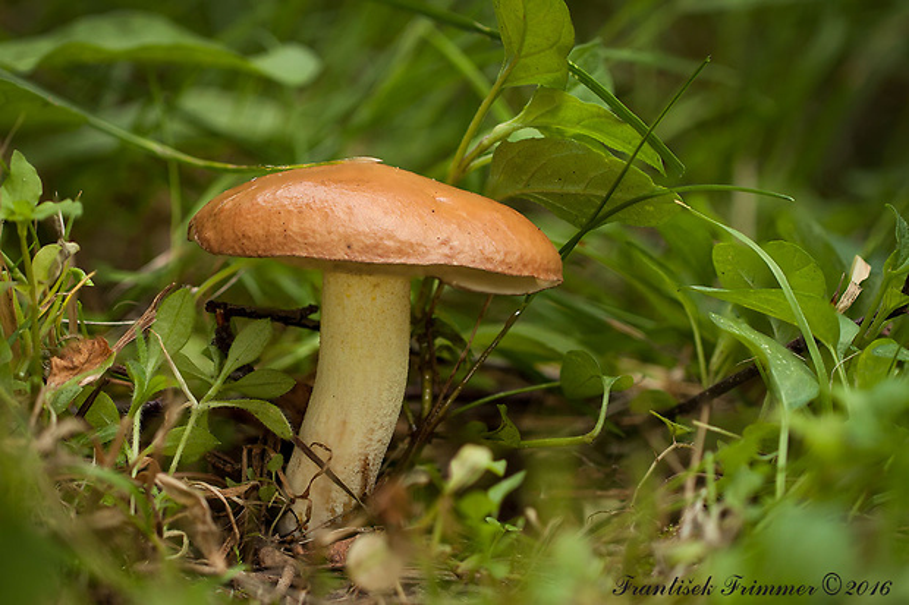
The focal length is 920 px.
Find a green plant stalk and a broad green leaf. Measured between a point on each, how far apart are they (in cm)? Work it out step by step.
Green plant stalk: at (623, 173), depth ≈ 19.6 cm
Broad green leaf: at (576, 183), depth ≈ 20.8 cm
Difference across the image ≈ 0.8 cm
Depth difference = 20.8 - 19.6 = 1.2 cm
Straight-line distance = √(difference across the image² + depth difference²) = √(0.8² + 1.2²) = 1.4 cm
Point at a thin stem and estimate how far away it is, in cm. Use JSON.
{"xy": [32, 303], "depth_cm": 17.2}
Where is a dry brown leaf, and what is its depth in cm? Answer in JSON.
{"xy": [79, 361], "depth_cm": 18.2}
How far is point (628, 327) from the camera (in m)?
0.272
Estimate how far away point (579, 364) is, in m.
0.217
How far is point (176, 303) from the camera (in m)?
0.196
